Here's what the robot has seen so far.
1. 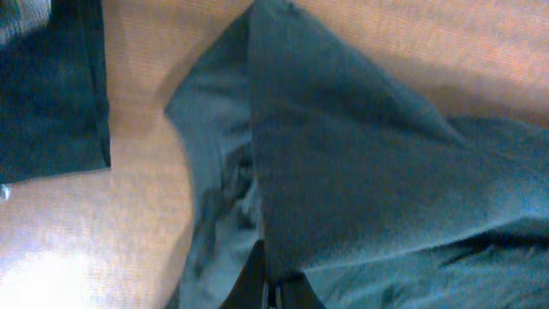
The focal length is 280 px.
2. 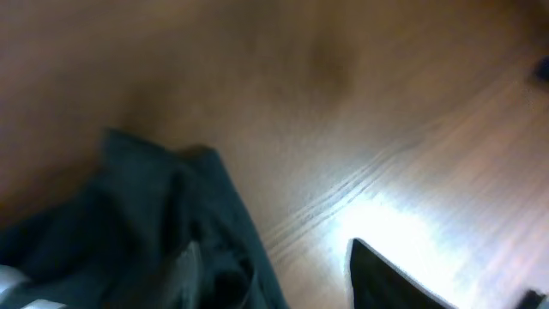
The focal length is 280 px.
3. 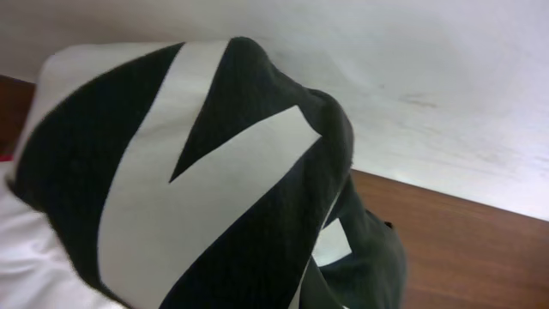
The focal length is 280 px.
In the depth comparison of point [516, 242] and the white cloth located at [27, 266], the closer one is the white cloth located at [27, 266].
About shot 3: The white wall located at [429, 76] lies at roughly 9 inches from the camera.
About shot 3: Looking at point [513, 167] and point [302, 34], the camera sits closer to point [302, 34].
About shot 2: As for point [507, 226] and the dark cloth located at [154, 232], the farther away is point [507, 226].
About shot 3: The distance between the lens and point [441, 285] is 15 inches.
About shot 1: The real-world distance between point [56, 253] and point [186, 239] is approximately 4 inches.
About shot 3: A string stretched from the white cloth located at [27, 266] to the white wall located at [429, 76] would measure 14 inches.
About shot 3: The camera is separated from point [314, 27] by 8 inches.
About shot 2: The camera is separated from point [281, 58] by 12 inches.
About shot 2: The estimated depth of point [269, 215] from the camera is 12 inches.
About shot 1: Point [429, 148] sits 9 inches from the camera.
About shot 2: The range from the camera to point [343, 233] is 13 inches.
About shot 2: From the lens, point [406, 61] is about 15 inches away.
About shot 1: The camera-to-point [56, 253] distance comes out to 8 inches.
